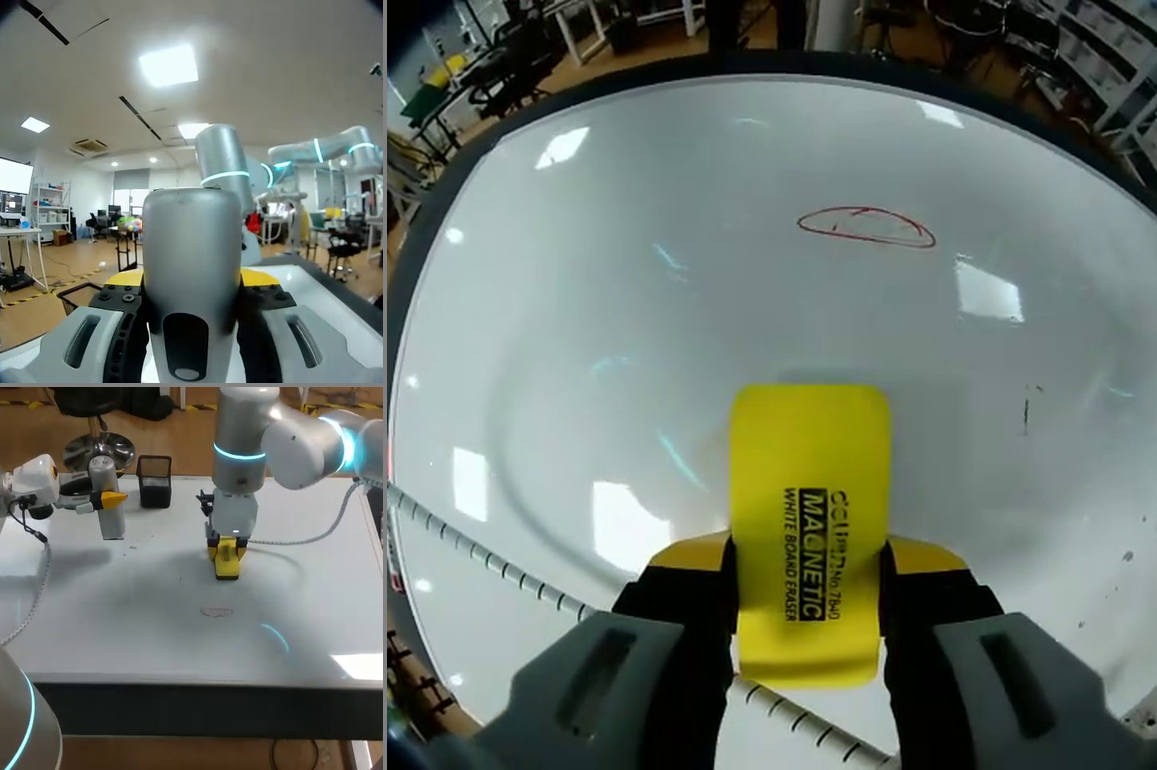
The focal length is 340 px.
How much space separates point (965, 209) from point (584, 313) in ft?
0.662

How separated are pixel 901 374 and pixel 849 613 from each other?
0.304 feet

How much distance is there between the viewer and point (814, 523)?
98mm

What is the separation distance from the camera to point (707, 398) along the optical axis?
131mm

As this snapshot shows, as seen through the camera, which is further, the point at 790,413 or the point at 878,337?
the point at 878,337

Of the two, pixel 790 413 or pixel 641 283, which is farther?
pixel 641 283

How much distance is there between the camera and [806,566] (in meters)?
0.095

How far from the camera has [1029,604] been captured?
103mm

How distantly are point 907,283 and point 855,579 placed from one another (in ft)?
0.398

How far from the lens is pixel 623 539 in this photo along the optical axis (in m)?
0.121

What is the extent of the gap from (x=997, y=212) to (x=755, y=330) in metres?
0.154

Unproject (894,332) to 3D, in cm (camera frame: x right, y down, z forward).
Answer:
(5.0, -2.2, 13.2)

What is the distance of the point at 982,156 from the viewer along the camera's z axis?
153 millimetres

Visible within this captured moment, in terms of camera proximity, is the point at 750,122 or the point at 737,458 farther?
the point at 750,122

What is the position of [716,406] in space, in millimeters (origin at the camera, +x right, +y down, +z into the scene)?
(-22, 8, 130)

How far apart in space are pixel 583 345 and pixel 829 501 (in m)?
0.124

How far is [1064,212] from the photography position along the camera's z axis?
0.143 meters

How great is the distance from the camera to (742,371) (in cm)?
13.2

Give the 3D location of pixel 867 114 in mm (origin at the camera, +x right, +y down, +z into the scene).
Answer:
(56, -177, 161)

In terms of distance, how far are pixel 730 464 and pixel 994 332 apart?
0.127m

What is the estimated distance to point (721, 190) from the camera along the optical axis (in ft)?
0.496
